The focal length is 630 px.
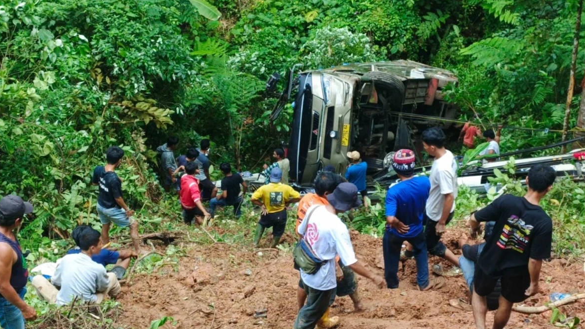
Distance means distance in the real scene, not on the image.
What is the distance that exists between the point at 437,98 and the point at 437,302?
24.0 feet

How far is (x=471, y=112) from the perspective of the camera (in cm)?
1336

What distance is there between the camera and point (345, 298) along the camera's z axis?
6.83 metres

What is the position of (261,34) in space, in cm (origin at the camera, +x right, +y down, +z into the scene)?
(-78, -329, 1592)

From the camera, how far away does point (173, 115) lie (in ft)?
42.9

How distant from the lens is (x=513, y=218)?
488 cm

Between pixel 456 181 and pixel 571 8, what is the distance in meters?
5.73

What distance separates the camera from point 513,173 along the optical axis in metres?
8.74

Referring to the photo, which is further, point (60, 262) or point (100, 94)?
point (100, 94)

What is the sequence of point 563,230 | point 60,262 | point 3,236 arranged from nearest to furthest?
1. point 3,236
2. point 60,262
3. point 563,230

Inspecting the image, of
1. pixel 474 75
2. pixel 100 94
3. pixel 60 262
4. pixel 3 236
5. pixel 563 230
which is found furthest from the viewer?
pixel 474 75

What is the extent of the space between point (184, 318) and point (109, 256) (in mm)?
1080

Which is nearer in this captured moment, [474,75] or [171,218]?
[171,218]

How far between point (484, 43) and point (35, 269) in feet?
31.3

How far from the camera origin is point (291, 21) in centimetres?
1691

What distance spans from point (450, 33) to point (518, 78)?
4343mm

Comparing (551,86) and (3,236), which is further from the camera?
(551,86)

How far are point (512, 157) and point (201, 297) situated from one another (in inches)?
192

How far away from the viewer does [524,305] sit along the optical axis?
622 cm

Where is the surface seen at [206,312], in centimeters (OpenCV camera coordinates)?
(-90, 155, 657)

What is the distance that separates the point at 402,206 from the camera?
6.35 meters

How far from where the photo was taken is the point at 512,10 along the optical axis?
11451mm

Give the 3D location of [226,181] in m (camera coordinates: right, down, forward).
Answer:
(-1.10, 0.28, 10.52)
